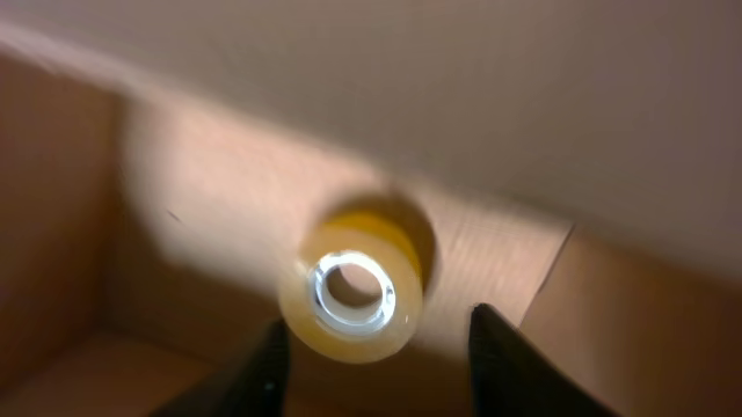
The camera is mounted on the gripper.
<question>From the fingertips, how far forward (along the gripper axis) is the tape roll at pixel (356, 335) in mm? Number only.</question>
<answer>42</answer>
<question>By how much, and which way, is the tape roll off to the side of the gripper in mm? Number only. Count right as positive.</question>
<answer>-5</answer>
